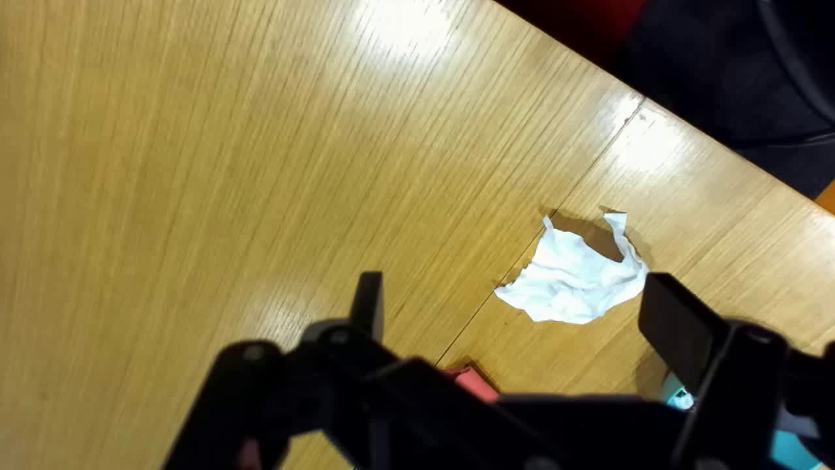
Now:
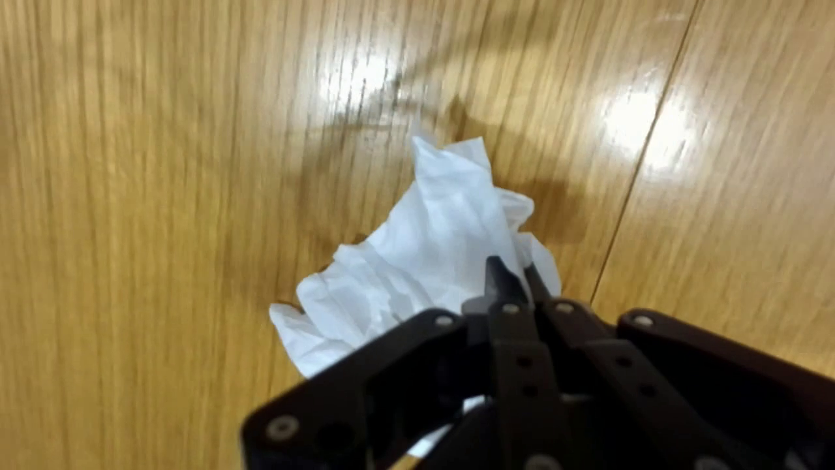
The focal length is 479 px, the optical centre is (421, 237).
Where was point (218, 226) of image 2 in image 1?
[368, 167]
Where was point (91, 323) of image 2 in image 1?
[284, 189]
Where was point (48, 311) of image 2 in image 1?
[264, 177]
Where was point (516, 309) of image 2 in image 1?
on the gripper
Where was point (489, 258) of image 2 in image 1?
moved
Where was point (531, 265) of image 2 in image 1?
on the gripper
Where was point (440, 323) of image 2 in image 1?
on the gripper
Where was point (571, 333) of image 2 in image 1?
on the gripper
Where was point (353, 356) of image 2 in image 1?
on the gripper
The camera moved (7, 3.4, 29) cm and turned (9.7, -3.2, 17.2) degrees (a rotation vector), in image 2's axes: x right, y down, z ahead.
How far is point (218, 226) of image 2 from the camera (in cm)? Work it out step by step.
Match in image 1: (368, 167)
Lens distortion: small
Corrected for the turn = (368, 167) rotated by (-9.7, 3.2, -17.2) degrees = (389, 262)
Disparity in x = 389 − 218 = 171 px
Pixels from centre = 389 − 421 = -32 px
Depth = (focal length × move right − pixels from centre × move ahead) / disparity = (479 × 7 − (-32) × 29) / 171 = (3353 − (-928)) / 171 = 4281 / 171 = 25.0 cm
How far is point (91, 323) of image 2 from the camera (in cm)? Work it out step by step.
Match in image 1: (284, 189)
Lens distortion: small
Corrected for the turn = (284, 189) rotated by (-9.7, 3.2, -17.2) degrees = (316, 308)
Disparity in x = 316 − 91 = 225 px
Pixels from centre = 316 − 421 = -105 px
Depth = (focal length × move right − pixels from centre × move ahead) / disparity = (479 × 7 − (-105) × 29) / 225 = (3353 − (-3045)) / 225 = 6398 / 225 = 28.4 cm
